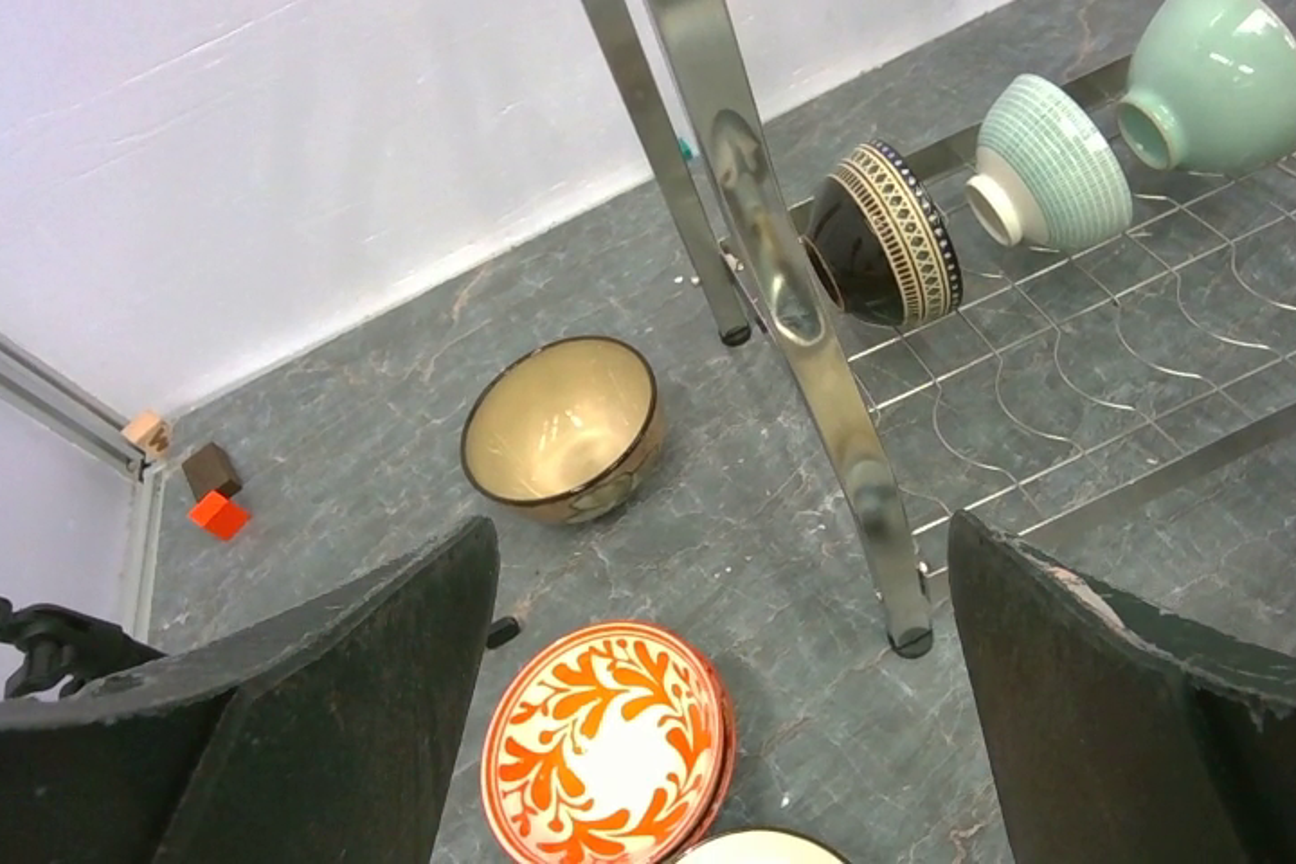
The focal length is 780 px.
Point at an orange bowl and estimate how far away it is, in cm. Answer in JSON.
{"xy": [609, 738], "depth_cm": 39.0}
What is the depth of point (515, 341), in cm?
63.7
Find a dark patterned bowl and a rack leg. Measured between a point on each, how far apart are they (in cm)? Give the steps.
Dark patterned bowl: at (873, 238), depth ~ 41.5 cm
Rack leg: at (715, 98), depth ~ 22.4 cm
Difference across the image ~ 8.1 cm
Depth difference = 41.5 - 22.4 = 19.1 cm
Straight-line distance = sqrt(difference across the image**2 + depth difference**2) = sqrt(8.1**2 + 19.1**2) = 20.7 cm
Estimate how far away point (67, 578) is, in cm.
59.8
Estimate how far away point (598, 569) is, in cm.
48.4
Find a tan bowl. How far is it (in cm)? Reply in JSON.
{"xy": [562, 441], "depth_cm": 52.6}
